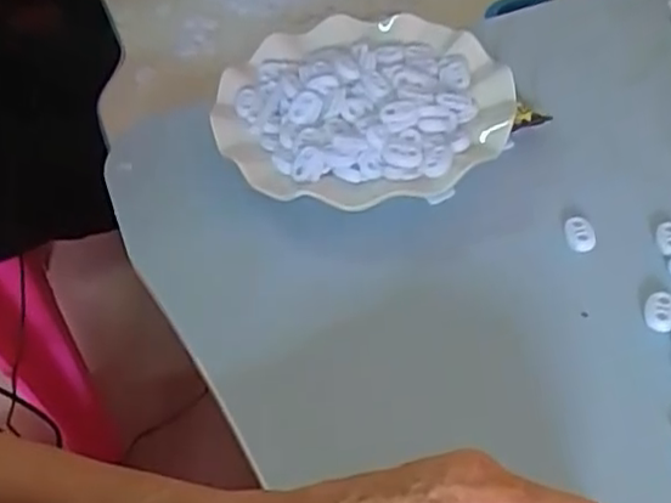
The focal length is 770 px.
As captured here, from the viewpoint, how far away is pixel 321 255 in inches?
16.72

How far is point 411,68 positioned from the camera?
18.81 inches

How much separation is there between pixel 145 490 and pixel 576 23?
1.362 ft

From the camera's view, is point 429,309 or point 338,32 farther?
point 338,32

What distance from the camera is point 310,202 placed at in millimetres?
415

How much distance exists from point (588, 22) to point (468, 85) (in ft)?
0.416

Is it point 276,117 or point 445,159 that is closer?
point 445,159

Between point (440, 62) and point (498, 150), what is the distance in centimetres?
8.7

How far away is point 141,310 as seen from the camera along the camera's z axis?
5.196ft

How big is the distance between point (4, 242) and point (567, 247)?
2.226 ft

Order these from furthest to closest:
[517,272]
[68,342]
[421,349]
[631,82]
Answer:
[68,342], [631,82], [421,349], [517,272]

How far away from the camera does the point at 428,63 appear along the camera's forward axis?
1.588ft

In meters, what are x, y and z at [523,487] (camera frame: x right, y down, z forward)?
(0.061, 0.076, 0.250)

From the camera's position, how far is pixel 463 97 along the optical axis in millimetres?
465

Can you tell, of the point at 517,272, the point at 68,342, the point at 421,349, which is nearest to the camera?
the point at 517,272

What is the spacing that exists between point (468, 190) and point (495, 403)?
13.3cm

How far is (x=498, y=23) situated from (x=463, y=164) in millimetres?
189

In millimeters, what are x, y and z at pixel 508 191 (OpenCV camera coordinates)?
(95, -33, 416)

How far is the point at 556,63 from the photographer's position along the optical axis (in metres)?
0.511

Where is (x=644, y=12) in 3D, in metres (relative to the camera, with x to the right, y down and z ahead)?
(0.219, -0.169, 0.531)

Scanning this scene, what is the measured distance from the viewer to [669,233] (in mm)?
392

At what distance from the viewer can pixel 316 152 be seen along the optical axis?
0.433 m

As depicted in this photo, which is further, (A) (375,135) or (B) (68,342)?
(B) (68,342)
